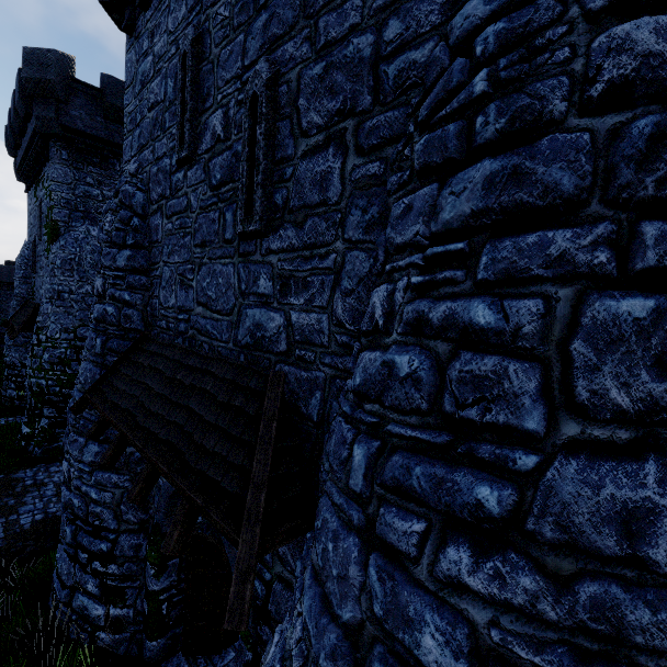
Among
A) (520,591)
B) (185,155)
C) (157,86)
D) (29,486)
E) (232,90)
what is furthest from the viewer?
(29,486)

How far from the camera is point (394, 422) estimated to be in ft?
7.99

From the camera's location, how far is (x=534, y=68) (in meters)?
2.06

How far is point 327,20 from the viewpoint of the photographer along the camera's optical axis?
3.64m

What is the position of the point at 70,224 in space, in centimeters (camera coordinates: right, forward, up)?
(-1201, 1583, 498)

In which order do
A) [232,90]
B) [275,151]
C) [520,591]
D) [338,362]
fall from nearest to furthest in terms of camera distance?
[520,591] → [338,362] → [275,151] → [232,90]

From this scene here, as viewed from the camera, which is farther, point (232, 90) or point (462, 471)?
point (232, 90)

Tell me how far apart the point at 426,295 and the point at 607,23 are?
1.69 meters

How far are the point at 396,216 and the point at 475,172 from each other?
74 centimetres

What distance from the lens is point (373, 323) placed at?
3.01m

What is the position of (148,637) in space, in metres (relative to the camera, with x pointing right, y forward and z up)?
(-3.63, 6.77, -5.97)

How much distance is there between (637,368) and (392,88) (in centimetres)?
286

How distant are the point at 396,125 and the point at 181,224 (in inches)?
174

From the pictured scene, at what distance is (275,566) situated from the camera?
4277mm

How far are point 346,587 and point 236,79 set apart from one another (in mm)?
5983

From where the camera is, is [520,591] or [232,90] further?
[232,90]

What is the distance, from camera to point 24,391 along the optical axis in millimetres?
20639

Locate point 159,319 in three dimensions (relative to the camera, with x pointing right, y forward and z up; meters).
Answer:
(-3.41, 6.82, 0.27)

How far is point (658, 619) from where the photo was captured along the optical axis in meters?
1.56

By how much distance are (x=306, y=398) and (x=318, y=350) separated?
0.58 metres

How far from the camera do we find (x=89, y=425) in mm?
7419

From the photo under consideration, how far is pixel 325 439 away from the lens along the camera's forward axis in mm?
3611
